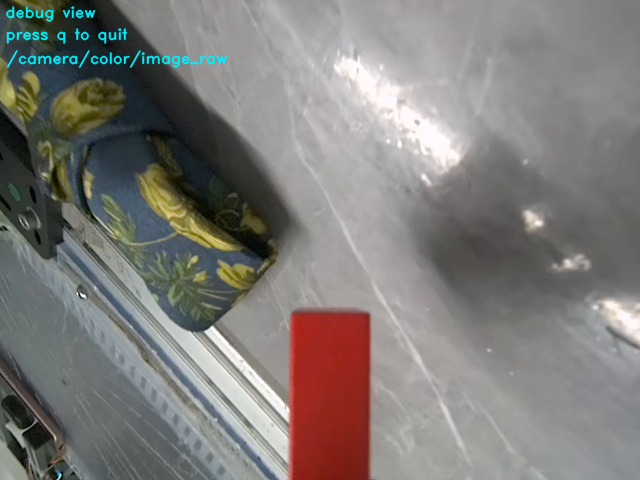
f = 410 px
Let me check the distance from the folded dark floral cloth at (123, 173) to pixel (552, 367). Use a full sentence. Going straight from the folded dark floral cloth at (123, 173) to pixel (552, 367) covers 0.139 m.
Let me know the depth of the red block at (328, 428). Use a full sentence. The depth at the red block at (328, 428) is 0.072 m.
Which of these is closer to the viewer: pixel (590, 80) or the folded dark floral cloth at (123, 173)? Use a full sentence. Comparing pixel (590, 80) and the folded dark floral cloth at (123, 173), the smaller distance from the camera belongs to pixel (590, 80).
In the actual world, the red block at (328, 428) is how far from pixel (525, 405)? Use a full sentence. Between the red block at (328, 428) and pixel (525, 405), the distance is 0.076 m.
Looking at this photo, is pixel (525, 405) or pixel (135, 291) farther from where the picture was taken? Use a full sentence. Of pixel (525, 405) and pixel (135, 291), the more remote from the camera is pixel (135, 291).
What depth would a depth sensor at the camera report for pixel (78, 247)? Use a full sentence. The distance from the camera to pixel (78, 247) is 0.250 m.
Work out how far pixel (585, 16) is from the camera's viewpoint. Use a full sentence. Along the camera's viewing axis, pixel (585, 16) is 0.081 m out.
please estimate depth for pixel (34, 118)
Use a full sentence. The estimated depth of pixel (34, 118) from the camera is 0.144 m.
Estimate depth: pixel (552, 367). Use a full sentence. Looking through the camera, pixel (552, 367) is about 0.109 m away.
